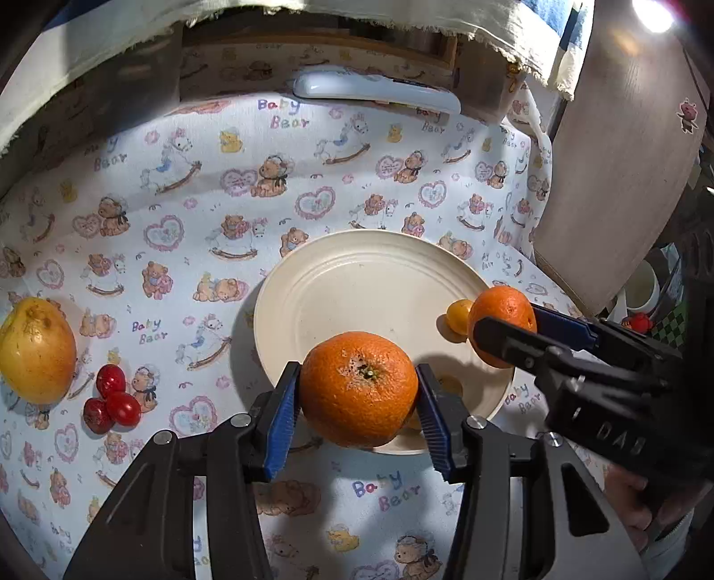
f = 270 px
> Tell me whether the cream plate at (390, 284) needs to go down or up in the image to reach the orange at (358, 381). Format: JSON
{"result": "down"}
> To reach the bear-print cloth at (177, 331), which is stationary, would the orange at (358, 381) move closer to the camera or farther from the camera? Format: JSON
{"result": "farther"}
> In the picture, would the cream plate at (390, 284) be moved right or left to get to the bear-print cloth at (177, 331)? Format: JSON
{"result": "left"}
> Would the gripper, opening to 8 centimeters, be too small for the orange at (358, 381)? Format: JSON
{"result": false}
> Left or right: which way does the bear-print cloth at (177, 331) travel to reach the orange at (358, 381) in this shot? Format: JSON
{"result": "right"}
